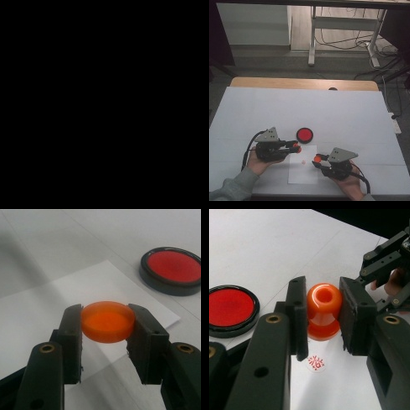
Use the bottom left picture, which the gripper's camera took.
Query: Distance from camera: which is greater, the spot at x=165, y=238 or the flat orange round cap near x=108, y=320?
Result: The spot at x=165, y=238 is further away.
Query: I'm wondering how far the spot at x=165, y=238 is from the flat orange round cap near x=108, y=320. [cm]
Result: roughly 21.7 centimetres
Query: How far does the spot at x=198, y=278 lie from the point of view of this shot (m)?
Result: Estimated at 0.181 metres.
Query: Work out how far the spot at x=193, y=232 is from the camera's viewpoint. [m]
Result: That's 0.269 metres.
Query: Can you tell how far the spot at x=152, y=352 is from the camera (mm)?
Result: It's roughly 69 millimetres from the lens.
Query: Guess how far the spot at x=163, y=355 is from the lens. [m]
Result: 0.068 metres, roughly.
